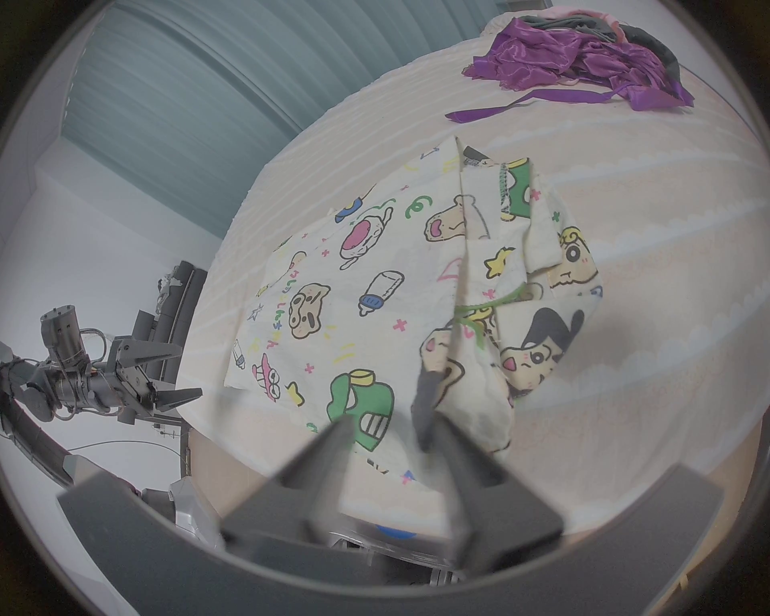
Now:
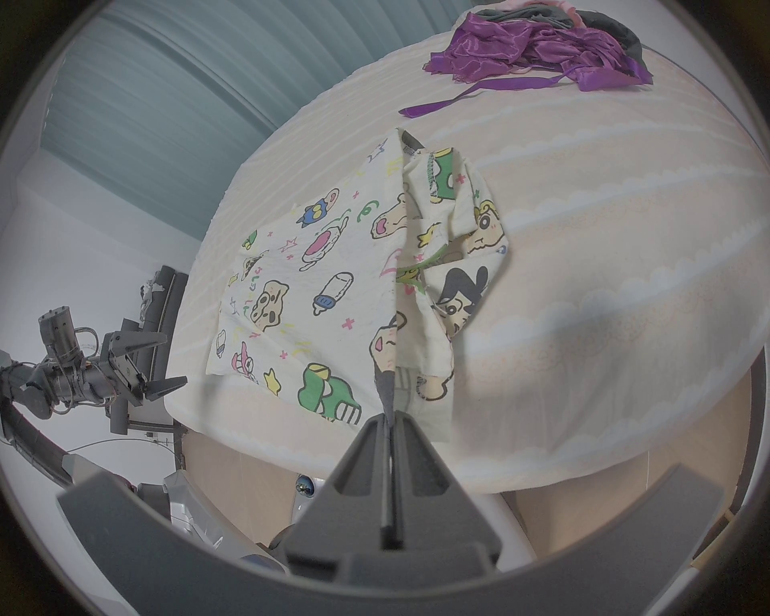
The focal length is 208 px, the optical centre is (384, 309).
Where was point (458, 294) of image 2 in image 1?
[548, 339]
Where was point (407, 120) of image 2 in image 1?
[456, 125]
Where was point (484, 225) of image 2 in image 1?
[572, 257]
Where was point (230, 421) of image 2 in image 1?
[248, 442]
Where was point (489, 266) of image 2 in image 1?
[586, 310]
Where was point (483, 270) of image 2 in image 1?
[579, 314]
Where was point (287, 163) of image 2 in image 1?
[316, 164]
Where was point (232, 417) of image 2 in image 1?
[250, 438]
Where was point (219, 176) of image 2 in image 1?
[242, 175]
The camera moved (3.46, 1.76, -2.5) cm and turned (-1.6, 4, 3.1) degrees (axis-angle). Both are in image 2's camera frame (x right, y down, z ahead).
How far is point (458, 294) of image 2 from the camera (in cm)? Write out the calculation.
Same point in image 1: (548, 339)
Lens distortion: too large to triangulate
Estimated depth ≈ 11.8 cm
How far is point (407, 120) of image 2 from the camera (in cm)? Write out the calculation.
Same point in image 1: (456, 125)
Lens distortion: too large to triangulate
Estimated depth ≈ 23.8 cm
